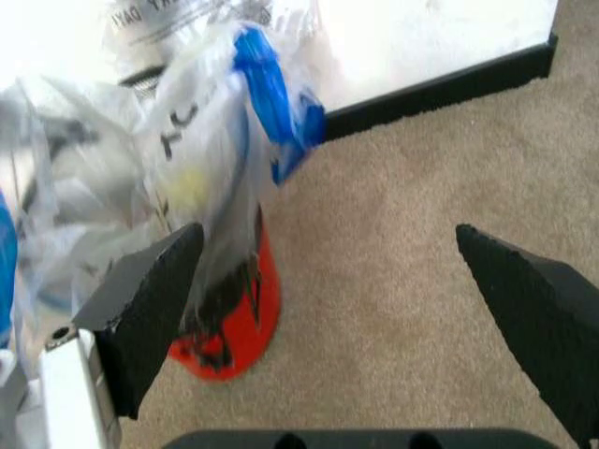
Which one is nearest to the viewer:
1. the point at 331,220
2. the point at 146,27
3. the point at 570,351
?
the point at 570,351

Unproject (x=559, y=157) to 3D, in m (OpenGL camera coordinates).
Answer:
(0.398, 0.080, -0.451)

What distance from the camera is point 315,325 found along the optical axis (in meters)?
0.46

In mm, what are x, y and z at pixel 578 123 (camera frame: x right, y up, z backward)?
(440, 121, -464)

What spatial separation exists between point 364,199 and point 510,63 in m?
0.30

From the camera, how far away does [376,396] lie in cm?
39.5

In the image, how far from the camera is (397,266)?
1.518 ft

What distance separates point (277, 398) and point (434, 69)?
1.589 ft

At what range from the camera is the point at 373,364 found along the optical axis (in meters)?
0.41

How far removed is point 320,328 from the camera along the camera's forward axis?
459 millimetres

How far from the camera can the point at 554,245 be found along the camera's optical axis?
0.40 m

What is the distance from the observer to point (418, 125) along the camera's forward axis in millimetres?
568

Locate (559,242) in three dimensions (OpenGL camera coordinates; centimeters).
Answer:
(35.3, -1.5, -40.0)

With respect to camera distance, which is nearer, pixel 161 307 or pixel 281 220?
pixel 161 307

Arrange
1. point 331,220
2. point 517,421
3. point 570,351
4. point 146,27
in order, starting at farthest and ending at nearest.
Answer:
point 331,220 > point 146,27 > point 517,421 > point 570,351

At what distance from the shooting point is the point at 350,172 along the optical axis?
574 mm

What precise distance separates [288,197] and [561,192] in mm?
428

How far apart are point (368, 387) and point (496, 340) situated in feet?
0.54

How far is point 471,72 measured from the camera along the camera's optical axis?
1.714 feet

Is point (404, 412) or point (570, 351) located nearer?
point (570, 351)

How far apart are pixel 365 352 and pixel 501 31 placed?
1.443ft

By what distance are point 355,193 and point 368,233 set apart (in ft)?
0.23
